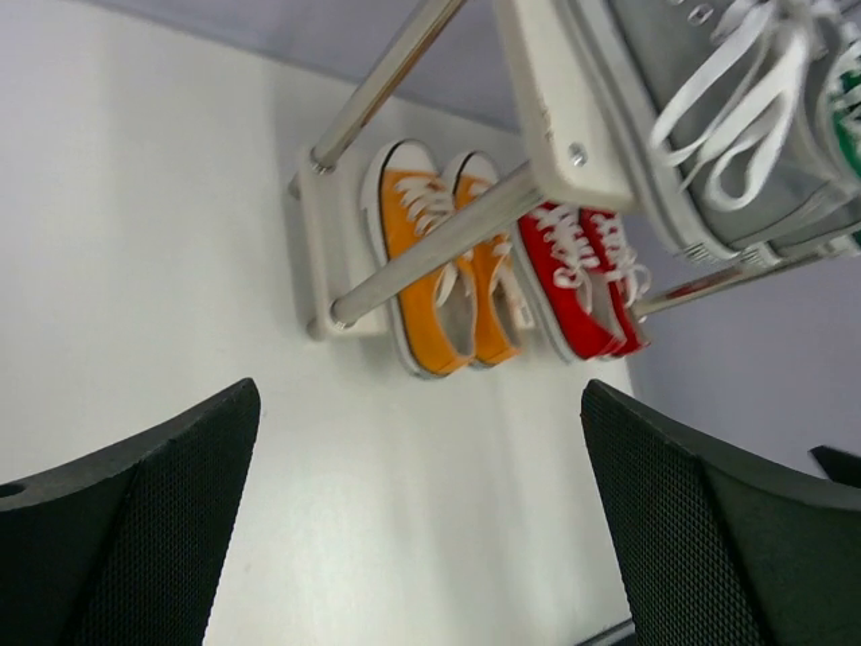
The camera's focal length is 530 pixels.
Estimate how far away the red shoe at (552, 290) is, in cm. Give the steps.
Actual size ≈ 7.5 cm
Edge pixels: (529, 300), (589, 274)
Size in the image = sqrt((589 - 529)^2 + (300 - 274)^2) = 65 px
Depth = focal length * actual size / size in the image = 530 * 7.5 / 65 = 61.2 cm
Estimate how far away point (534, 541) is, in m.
0.621
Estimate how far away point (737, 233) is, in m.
0.256
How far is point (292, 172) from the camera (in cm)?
57.4
